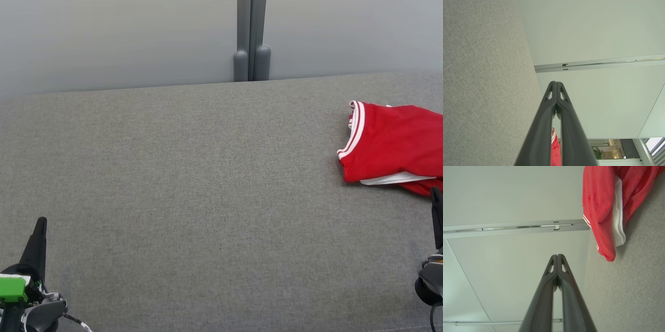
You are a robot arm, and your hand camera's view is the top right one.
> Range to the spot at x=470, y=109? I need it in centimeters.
I'd say 15 cm.
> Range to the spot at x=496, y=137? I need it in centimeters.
I'd say 20 cm.
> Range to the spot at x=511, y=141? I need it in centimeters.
I'd say 25 cm.
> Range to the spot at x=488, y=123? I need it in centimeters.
I'd say 19 cm.
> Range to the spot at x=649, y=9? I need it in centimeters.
I'd say 53 cm.
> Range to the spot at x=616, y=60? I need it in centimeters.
I'd say 68 cm.
